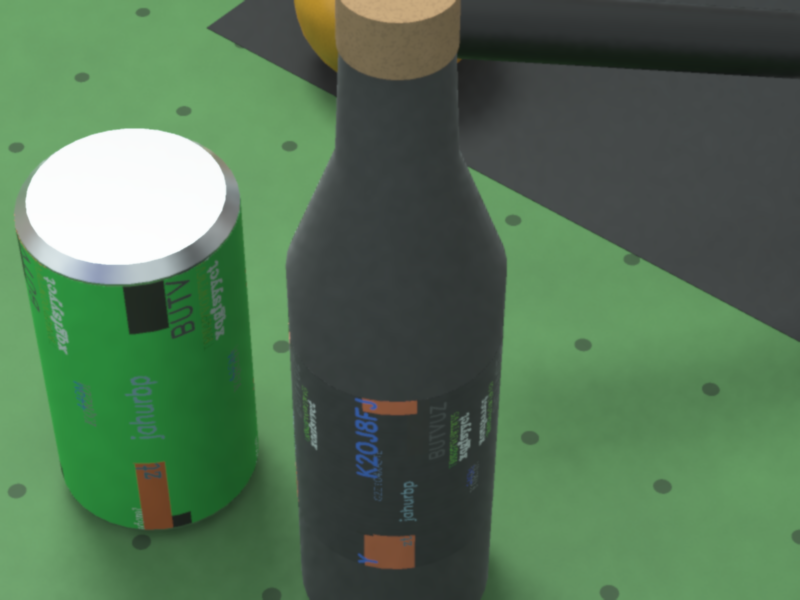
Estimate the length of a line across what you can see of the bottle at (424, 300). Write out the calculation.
Real size ≈ 5.8 cm
Endpoints: (287, 300), (504, 300)
Size in pixels = 504 - 287 = 217 px
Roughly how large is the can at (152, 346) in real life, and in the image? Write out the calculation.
Real size ≈ 13.2 cm
Endpoints: (112, 131), (186, 525)
Size in pixels = √((186 - 112)² + (525 - 131)²) = 401 px
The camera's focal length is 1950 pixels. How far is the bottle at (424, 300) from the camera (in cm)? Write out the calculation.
Depth = focal length · real size / size in pixels = 1950 · 5.8 / 217 = 52.1 cm
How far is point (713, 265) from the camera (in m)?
0.722
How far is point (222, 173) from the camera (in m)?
0.576
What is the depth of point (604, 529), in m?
0.638
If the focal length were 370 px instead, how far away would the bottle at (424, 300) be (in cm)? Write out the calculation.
Depth = focal length · real size / size in pixels = 370 · 5.8 / 217 = 9.9 cm
